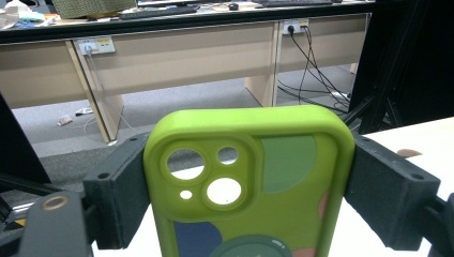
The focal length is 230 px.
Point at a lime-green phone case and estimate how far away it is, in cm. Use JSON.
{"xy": [246, 206], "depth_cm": 8.4}
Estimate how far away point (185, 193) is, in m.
0.08
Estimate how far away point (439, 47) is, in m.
1.07
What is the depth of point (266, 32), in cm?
150.3
